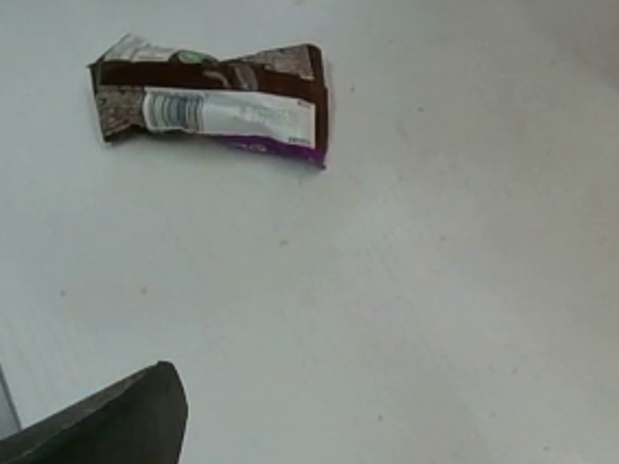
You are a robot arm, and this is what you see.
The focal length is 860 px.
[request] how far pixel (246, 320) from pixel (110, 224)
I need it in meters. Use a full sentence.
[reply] Pixel (110, 224) lies at a distance from pixel (246, 320) of about 0.087 m.
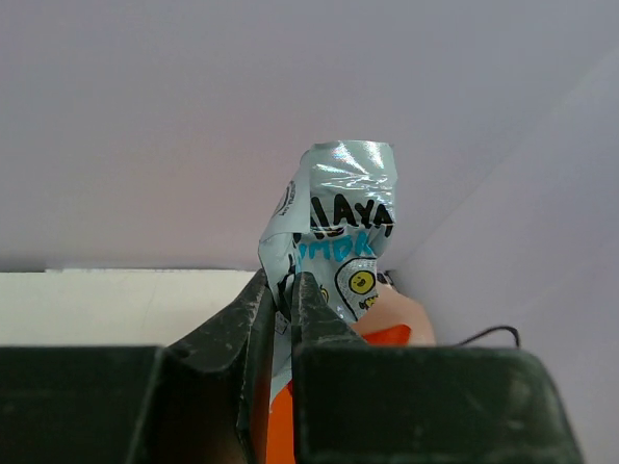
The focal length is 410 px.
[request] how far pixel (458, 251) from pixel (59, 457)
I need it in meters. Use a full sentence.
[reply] Pixel (59, 457) lies at a distance from pixel (458, 251) of about 0.910 m.
